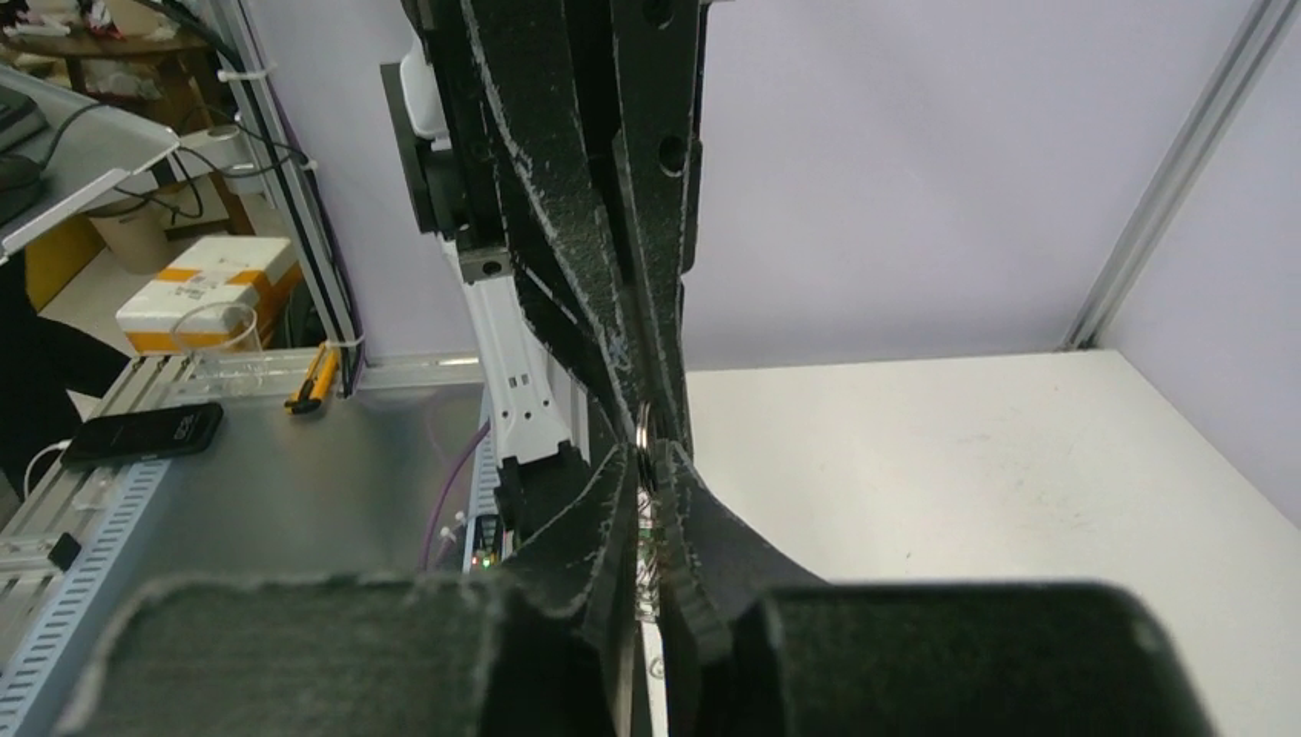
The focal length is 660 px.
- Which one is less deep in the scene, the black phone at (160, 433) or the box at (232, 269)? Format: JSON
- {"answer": "black phone"}
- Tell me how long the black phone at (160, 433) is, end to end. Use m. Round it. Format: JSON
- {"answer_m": 0.16}
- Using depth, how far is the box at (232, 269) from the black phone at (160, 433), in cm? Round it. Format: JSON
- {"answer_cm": 61}
